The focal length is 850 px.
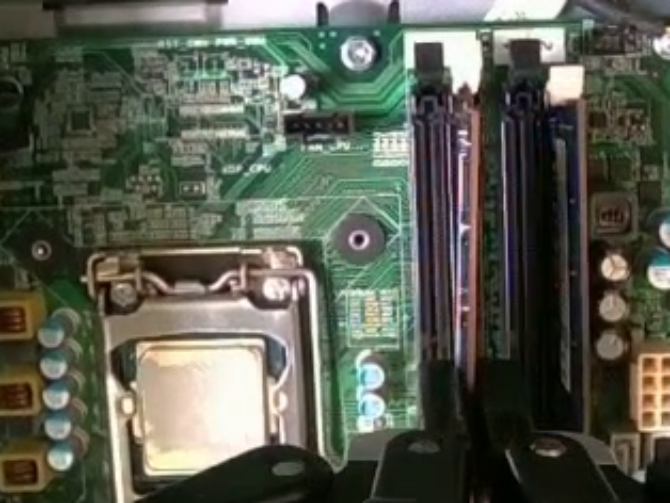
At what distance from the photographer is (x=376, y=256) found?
0.20 metres

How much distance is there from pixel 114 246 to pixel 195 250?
2.0 cm

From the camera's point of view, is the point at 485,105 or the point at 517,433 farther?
the point at 485,105

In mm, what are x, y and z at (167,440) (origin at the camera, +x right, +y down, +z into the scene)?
(-39, 44, 207)

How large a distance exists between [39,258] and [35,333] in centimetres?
1.7

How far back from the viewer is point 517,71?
172 mm

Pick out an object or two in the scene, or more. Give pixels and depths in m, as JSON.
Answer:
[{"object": "green motherboard", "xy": [163, 137], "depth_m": 0.198}]

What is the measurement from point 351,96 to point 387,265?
1.59 inches

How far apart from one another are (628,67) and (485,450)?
10.1 centimetres

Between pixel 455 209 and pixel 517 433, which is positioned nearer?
pixel 517 433

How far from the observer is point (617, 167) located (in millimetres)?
191

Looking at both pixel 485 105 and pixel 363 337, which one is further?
pixel 363 337

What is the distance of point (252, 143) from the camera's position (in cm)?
19.7

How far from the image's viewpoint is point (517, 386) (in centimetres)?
15.0

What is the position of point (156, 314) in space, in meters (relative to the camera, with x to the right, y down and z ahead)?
(-0.041, 0.014, 0.202)

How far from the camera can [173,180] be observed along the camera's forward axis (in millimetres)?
200

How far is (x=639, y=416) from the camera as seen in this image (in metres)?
0.19

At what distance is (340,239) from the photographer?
0.20 m
